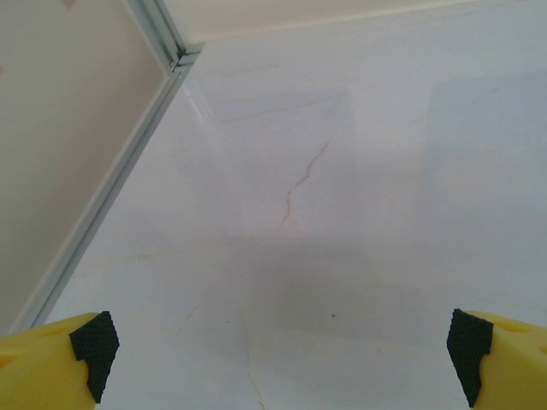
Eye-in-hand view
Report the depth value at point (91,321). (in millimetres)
84

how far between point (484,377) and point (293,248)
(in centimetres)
17.8

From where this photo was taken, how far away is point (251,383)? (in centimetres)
20.5

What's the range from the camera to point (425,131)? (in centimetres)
28.8

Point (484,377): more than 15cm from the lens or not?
Nope

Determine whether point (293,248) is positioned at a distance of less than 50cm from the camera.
Yep

